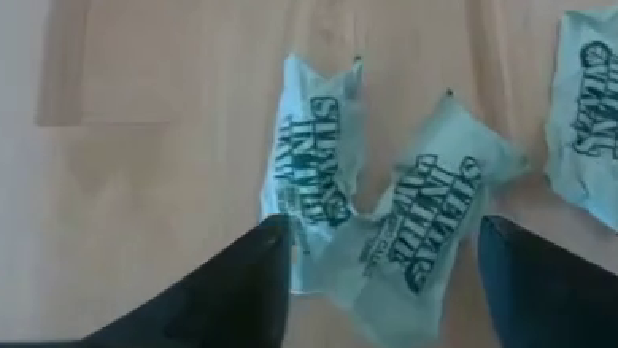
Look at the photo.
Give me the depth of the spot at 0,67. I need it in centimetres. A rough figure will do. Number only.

14

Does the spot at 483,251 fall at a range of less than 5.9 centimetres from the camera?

No

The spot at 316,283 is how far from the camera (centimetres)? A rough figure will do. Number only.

12

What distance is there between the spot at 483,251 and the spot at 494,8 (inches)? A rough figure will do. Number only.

3

